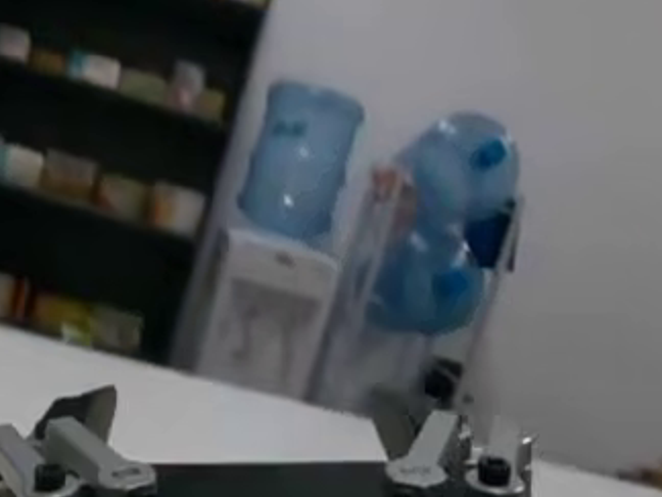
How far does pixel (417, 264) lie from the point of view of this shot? I'd estimate 176 cm.
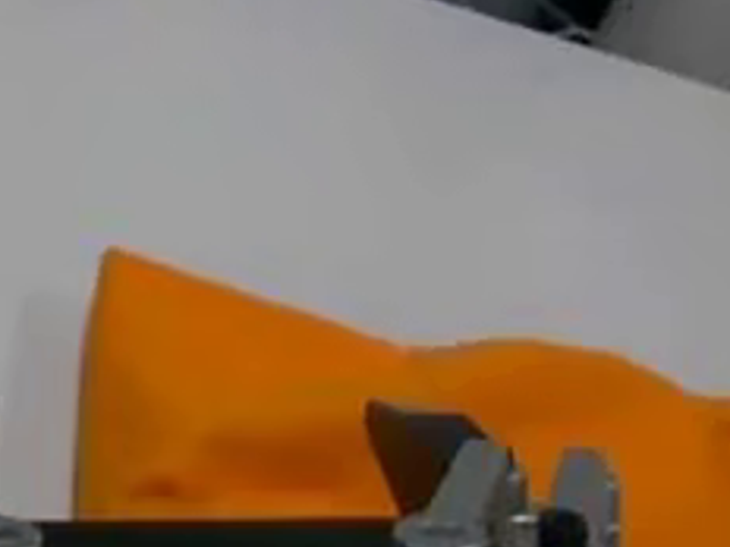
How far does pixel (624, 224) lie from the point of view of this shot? I'd estimate 52 cm.
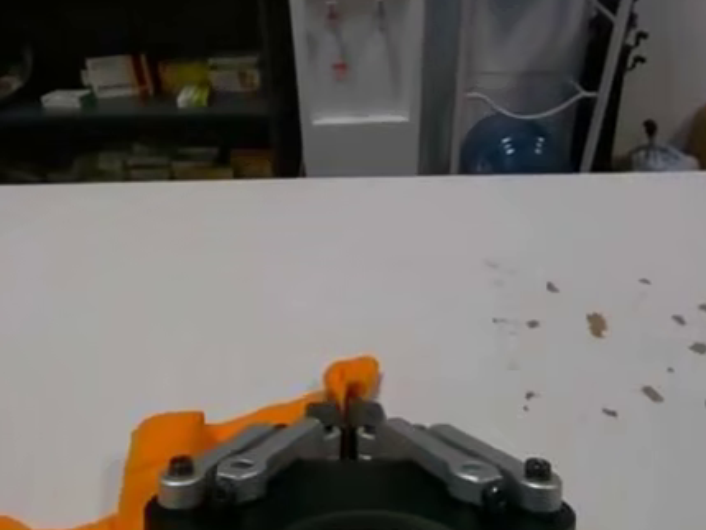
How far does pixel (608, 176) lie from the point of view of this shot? I'd estimate 38 cm.
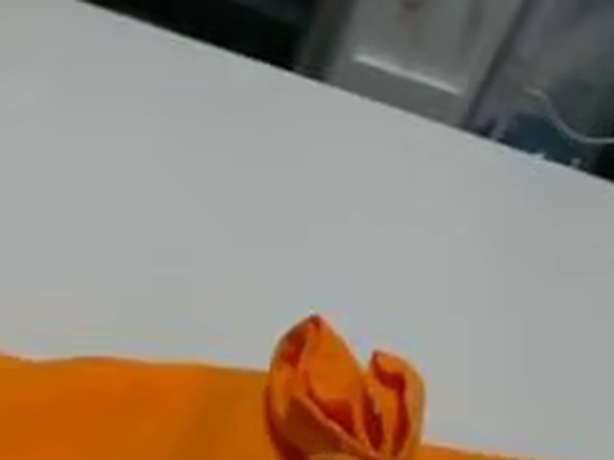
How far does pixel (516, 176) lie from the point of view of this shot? I'd estimate 64 cm.
